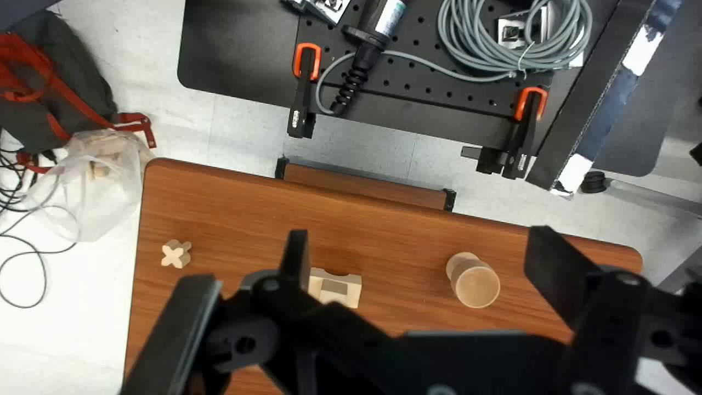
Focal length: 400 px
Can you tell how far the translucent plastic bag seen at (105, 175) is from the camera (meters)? 1.101
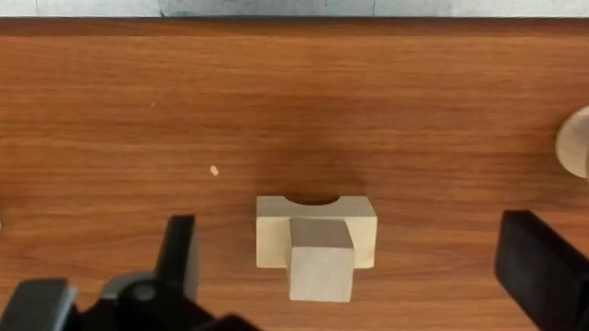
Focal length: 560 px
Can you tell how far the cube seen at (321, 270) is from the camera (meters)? 0.250
